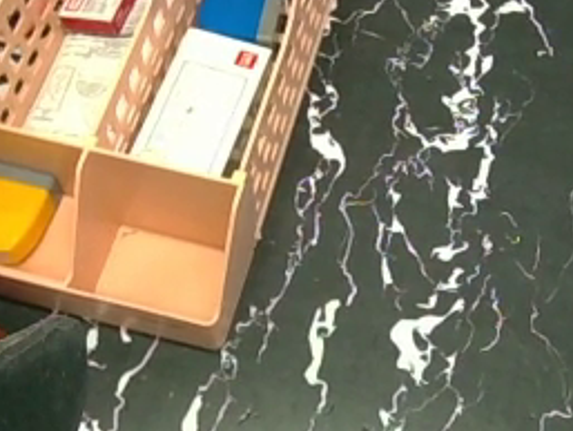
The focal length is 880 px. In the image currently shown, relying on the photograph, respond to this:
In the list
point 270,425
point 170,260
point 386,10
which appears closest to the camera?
point 270,425

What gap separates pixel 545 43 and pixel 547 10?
30mm

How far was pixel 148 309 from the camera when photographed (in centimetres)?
47.3

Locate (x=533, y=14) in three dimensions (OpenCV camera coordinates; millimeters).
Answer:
(175, -142, 606)

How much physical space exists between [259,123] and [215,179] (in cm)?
4.2

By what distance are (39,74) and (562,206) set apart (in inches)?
13.35

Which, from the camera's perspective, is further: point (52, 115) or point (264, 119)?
point (52, 115)

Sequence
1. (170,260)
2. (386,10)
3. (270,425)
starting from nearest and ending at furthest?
(270,425) → (170,260) → (386,10)

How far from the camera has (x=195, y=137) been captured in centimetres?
52.0

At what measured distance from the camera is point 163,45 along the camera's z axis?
1.786ft

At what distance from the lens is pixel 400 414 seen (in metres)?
0.485

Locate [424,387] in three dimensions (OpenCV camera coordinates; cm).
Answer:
(7.9, 9.7, 49.1)

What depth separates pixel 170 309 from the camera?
512 millimetres

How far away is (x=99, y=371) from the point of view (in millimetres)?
502

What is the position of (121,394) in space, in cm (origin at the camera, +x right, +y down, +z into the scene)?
(-9.0, 9.9, 49.6)

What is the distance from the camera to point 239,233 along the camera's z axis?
47.2 cm

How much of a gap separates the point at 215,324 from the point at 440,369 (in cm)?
13.1

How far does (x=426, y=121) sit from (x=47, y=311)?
261 millimetres

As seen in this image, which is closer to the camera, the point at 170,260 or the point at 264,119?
the point at 264,119

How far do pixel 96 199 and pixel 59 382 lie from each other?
0.359 meters

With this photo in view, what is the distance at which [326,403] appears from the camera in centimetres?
48.9

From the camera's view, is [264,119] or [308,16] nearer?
[264,119]

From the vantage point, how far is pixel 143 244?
531mm
